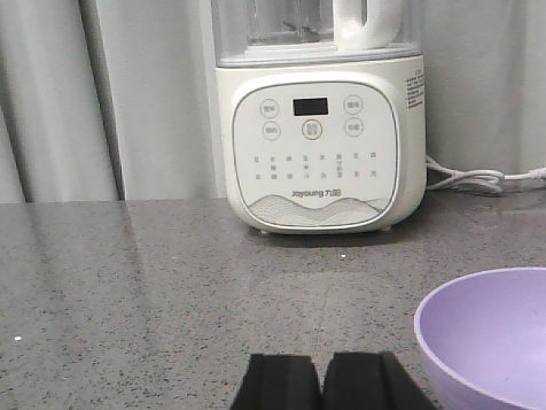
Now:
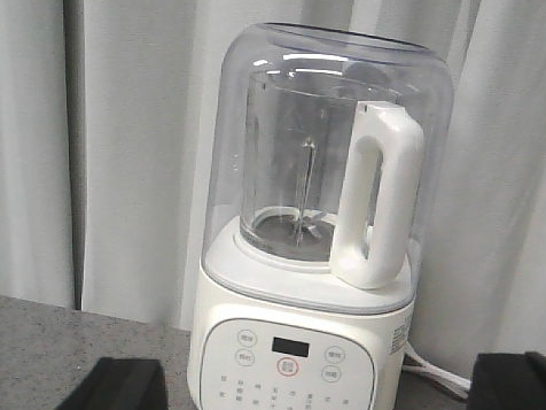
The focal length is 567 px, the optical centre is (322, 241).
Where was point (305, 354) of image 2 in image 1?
[325, 111]
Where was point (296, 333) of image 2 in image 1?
[312, 90]
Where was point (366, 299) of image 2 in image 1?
[373, 51]
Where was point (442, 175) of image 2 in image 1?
out of view
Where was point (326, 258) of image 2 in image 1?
[331, 40]
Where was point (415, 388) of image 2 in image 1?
[448, 196]
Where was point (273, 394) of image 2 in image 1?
[304, 163]
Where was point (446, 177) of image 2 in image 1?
out of view
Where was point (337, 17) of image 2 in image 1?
out of view
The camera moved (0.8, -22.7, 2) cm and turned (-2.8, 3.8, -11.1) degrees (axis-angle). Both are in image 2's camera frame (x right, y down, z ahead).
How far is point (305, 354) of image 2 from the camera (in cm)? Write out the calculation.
Same point in image 1: (325, 111)
Lens distortion: small
Corrected for the turn = (325, 111) rotated by (2.8, -3.8, 11.1) degrees = (315, 81)
Shift in y = 81 - 354 = -273 px
Pixels from centre = 81 - 241 = -160 px
Depth = (focal length × move down - pixels from centre × move ahead) / shift = (567 × (-22.7) - (-160) × 2) / (-273) = (-12870.9 - (-320)) / (-273) = -12550.9 / (-273) = 46.0 cm
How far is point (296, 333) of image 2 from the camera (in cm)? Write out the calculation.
Same point in image 1: (312, 90)
Lens distortion: small
Corrected for the turn = (312, 90) rotated by (2.8, -3.8, 11.1) degrees = (307, 57)
Shift in y = 57 - 333 = -276 px
Pixels from centre = 57 - 241 = -184 px
Depth = (focal length × move down - pixels from centre × move ahead) / shift = (567 × (-22.7) - (-184) × 2) / (-276) = (-12870.9 - (-368)) / (-276) = -12502.9 / (-276) = 45.3 cm
